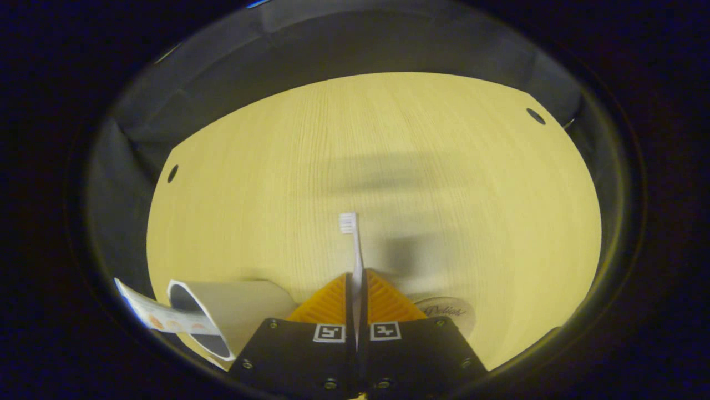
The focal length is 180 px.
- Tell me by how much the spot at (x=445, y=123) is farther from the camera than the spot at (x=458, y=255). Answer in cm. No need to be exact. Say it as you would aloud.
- six centimetres
